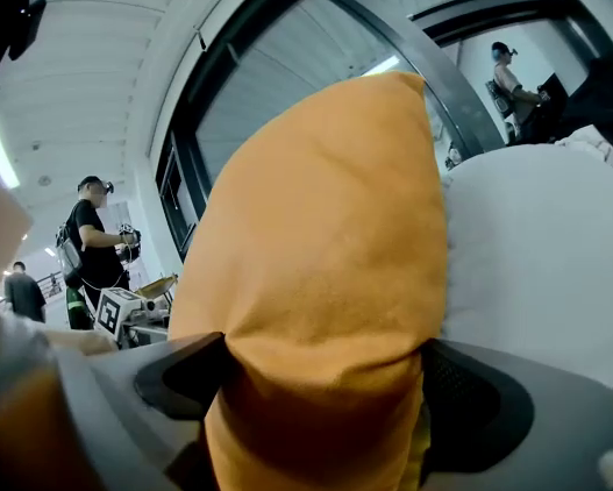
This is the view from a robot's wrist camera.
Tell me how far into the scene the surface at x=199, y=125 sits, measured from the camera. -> 1.5 metres or so.
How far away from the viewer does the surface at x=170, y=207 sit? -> 2.0 metres, roughly.
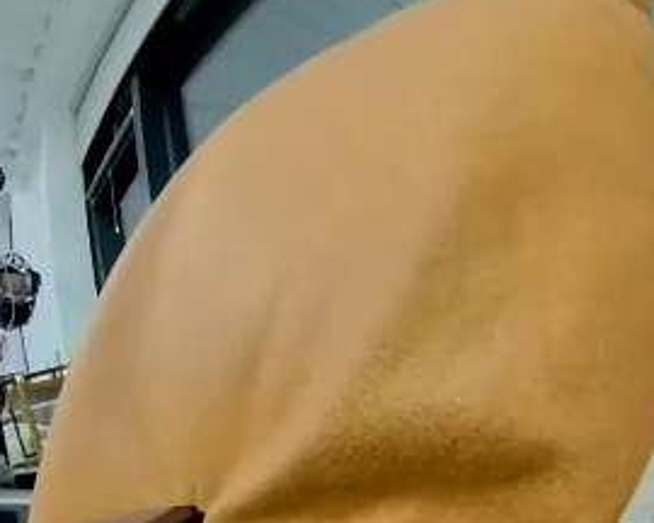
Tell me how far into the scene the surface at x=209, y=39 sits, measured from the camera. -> 1.7 metres or so.
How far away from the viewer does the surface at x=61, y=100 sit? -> 2.2 metres, roughly.
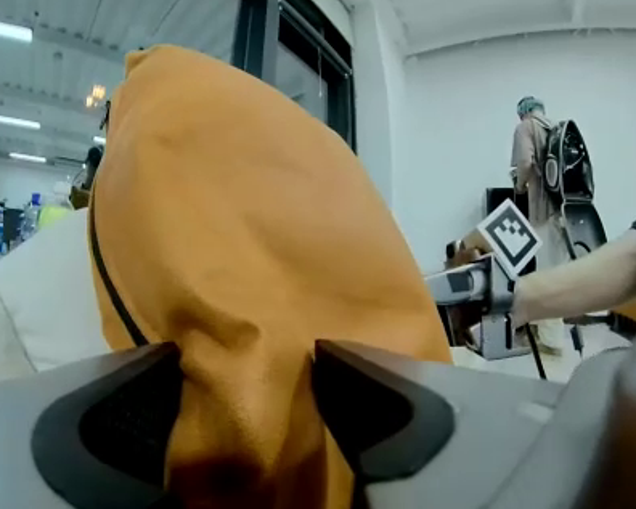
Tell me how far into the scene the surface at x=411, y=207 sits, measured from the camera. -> 2.0 metres or so.
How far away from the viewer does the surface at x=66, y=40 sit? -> 1.2 metres, roughly.
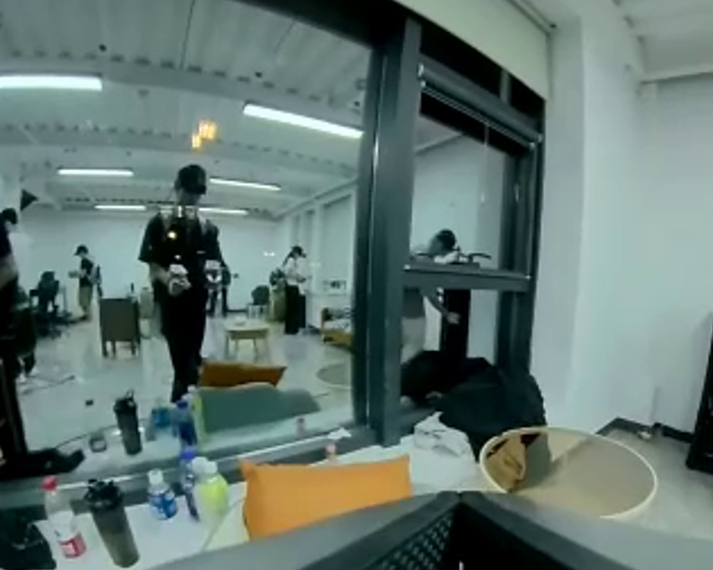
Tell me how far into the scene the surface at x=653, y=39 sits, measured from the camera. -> 1.6 metres or so.
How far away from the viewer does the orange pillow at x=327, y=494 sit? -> 0.6 metres, roughly.
